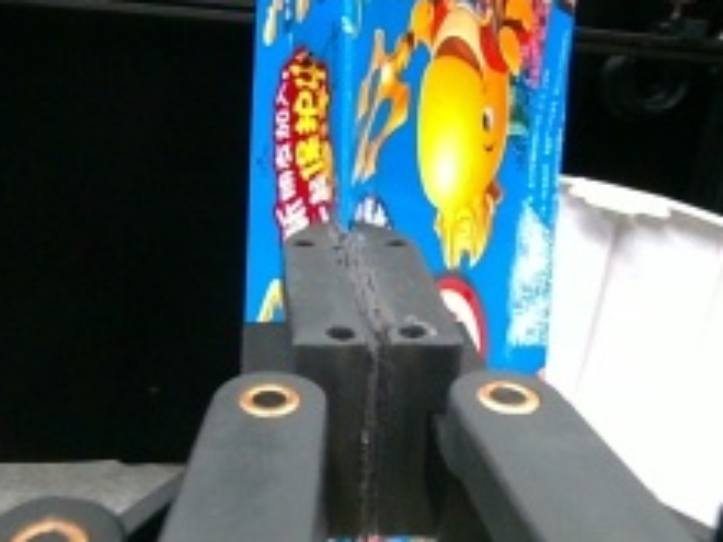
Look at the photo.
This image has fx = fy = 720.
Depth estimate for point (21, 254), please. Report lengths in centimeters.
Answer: 116.2 cm
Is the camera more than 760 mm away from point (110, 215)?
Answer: yes
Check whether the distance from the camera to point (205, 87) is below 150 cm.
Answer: yes
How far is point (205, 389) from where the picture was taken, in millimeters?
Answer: 1360 mm
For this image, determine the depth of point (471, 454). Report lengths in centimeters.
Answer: 7.1 cm
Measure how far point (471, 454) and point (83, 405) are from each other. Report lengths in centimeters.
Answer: 138.2 cm
